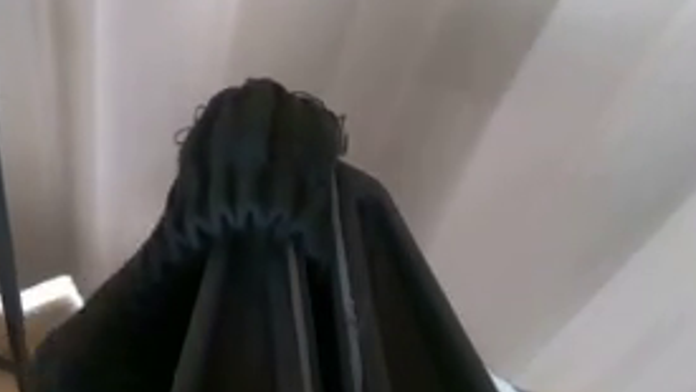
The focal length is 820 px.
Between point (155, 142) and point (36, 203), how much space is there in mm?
316

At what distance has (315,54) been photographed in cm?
74.7

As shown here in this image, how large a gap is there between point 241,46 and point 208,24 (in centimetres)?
4.1

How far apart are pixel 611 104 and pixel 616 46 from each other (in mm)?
63

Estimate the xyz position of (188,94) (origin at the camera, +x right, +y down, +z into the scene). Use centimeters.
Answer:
(-17.8, -11.2, 90.5)

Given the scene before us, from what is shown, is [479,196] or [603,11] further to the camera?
[479,196]

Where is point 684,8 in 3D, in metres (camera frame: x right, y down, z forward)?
(0.237, -0.133, 0.626)

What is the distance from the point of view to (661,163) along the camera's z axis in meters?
0.746

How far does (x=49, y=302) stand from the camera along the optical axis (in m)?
1.361

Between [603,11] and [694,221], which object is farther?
[694,221]

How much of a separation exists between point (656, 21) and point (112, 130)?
563 mm

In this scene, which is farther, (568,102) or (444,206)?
(444,206)

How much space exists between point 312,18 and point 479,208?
0.886 ft

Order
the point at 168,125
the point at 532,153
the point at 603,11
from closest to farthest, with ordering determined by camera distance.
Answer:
the point at 603,11, the point at 532,153, the point at 168,125

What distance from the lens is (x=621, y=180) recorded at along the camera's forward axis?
0.778 meters

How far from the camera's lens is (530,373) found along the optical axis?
1099 mm

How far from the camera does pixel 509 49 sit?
69.4cm

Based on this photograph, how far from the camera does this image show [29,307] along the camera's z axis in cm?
134.6

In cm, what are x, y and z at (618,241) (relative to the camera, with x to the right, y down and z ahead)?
(26.2, 4.5, 84.7)

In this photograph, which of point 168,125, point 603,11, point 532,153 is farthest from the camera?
point 168,125

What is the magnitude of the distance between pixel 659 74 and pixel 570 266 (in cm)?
28.6

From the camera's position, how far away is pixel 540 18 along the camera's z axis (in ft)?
2.177

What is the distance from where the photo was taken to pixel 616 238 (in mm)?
843
